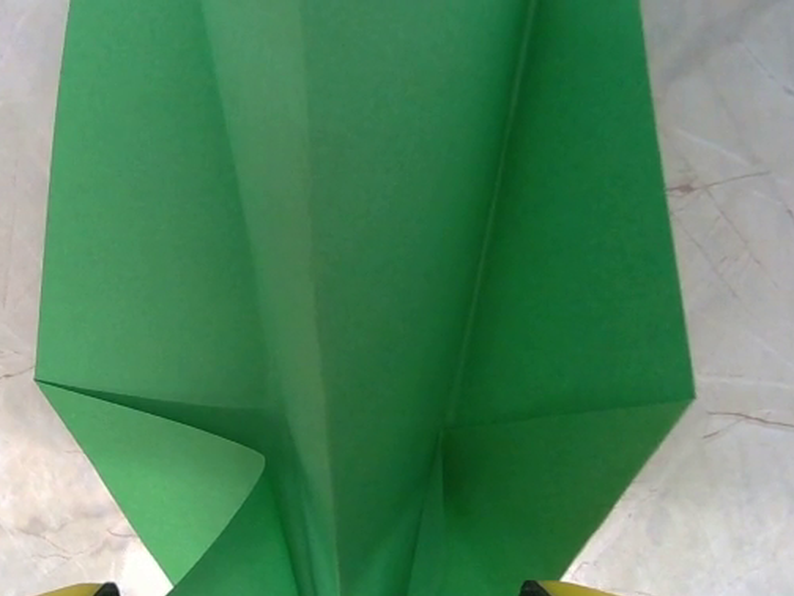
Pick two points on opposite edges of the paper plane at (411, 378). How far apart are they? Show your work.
Physical size: about 14.0 cm
Edges: (37, 378), (692, 378)
Size in the image = 692 - 37 = 655 px
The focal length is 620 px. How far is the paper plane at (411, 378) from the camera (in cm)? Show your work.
Distance from the camera = focal length * physical size / size in the image = 620 * 14.0 / 655 = 13.3 cm
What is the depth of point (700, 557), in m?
0.128
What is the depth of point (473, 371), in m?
0.129
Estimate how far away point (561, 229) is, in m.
0.119
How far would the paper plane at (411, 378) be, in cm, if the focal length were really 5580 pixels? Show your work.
Distance from the camera = focal length * physical size / size in the image = 5580 * 14.0 / 655 = 119.3 cm
